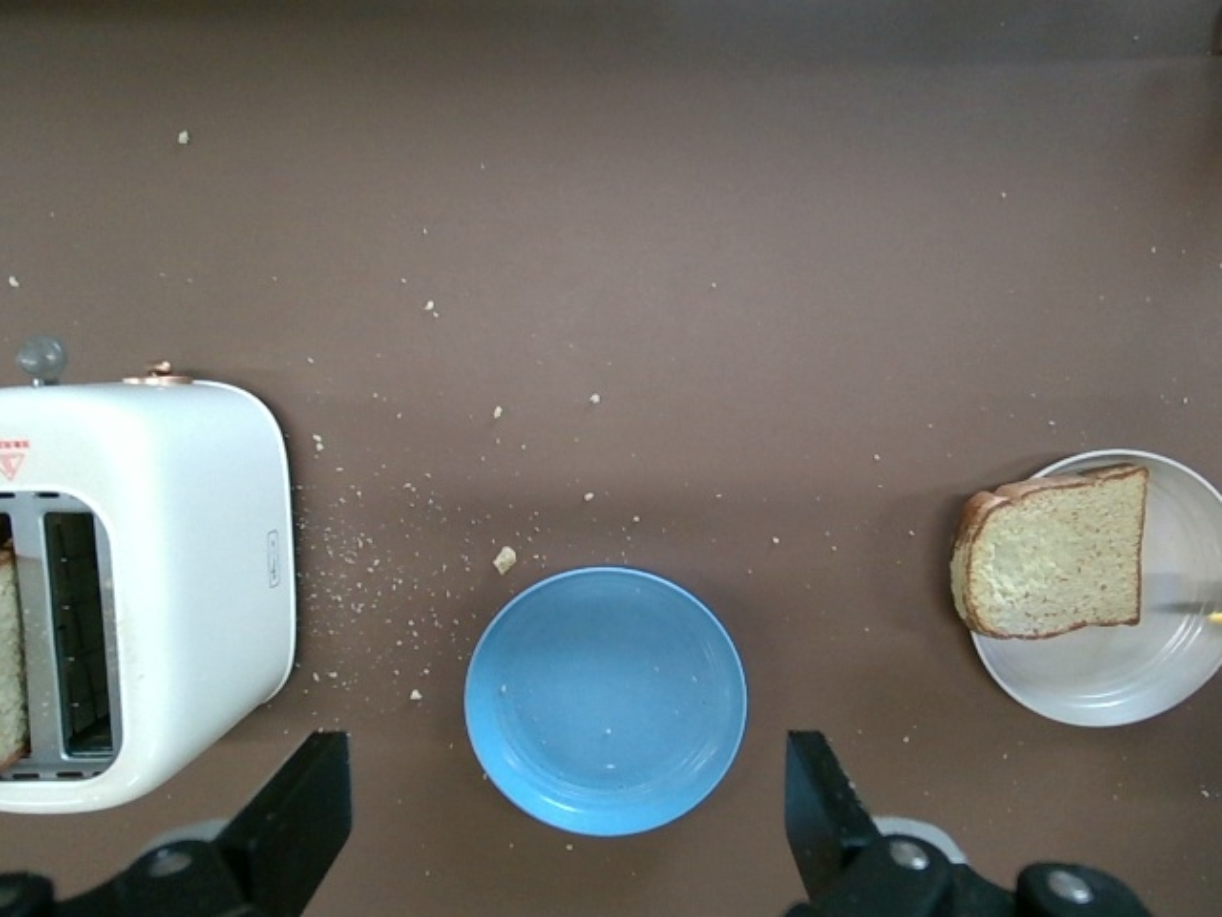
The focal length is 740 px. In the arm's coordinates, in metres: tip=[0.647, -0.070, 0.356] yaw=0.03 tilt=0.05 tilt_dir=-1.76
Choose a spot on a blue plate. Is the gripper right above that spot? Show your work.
Blue plate: pixel (604, 698)
Spot straight below the gripper: (609, 485)
Offset right in the picture: about -0.006 m
Offset up in the picture: about -0.154 m
Picture right, in the arm's axes = (cos(yaw), sin(yaw)) = (cos(0.03), sin(0.03)) = (1.000, 0.030)
Picture up, in the arm's axes = (-sin(yaw), cos(yaw)) = (-0.030, 1.000)
Move = offset right * picture right + offset up * picture up = -0.006 * (1.000, 0.030) + (-0.154) * (-0.030, 1.000) = (-0.001, -0.154) m
New position = tip + move = (0.647, -0.070) + (-0.001, -0.154) = (0.646, -0.224) m
Length of the move = sqrt((-0.001)^2 + (-0.154)^2) = 0.154 m
Lined up (within 0.02 m)? 0.154 >= 0.02, so no
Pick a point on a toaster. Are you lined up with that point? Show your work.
Toaster: pixel (146, 524)
Spot straight below the gripper: (609, 485)
Offset right in the picture: about -0.226 m
Offset up in the picture: about 0.010 m (as if seen from straight overhead; perspective puts the point's pixel below the landing spot)
Picture right, in the arm's axes = (cos(yaw), sin(yaw)) = (cos(0.03), sin(0.03)) = (1.000, 0.030)
Picture up, in the arm's axes = (-sin(yaw), cos(yaw)) = (-0.030, 1.000)
Move = offset right * picture right + offset up * picture up = -0.226 * (1.000, 0.030) + 0.010 * (-0.030, 1.000) = (-0.226, 0.003) m
New position = tip + move = (0.647, -0.070) + (-0.226, 0.003) = (0.421, -0.067) m
Length of the move = sqrt((-0.226)^2 + 0.003^2) = 0.226 m
Lined up (within 0.02 m)? 0.226 >= 0.02, so no
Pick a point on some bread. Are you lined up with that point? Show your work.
Bread: pixel (1045, 558)
Spot straight below the gripper: (609, 485)
Offset right in the picture: about 0.292 m
Offset up in the picture: about -0.048 m
Picture right, in the arm's axes = (cos(yaw), sin(yaw)) = (cos(0.03), sin(0.03)) = (1.000, 0.030)
Picture up, in the arm's axes = (-sin(yaw), cos(yaw)) = (-0.030, 1.000)
Move = offset right * picture right + offset up * picture up = 0.292 * (1.000, 0.030) + (-0.048) * (-0.030, 1.000) = (0.293, -0.039) m
New position = tip + move = (0.647, -0.070) + (0.293, -0.039) = (0.940, -0.109) m
Length of the move = sqrt(0.293^2 + (-0.039)^2) = 0.296 m
Lined up (within 0.02 m)? 0.296 >= 0.02, so no
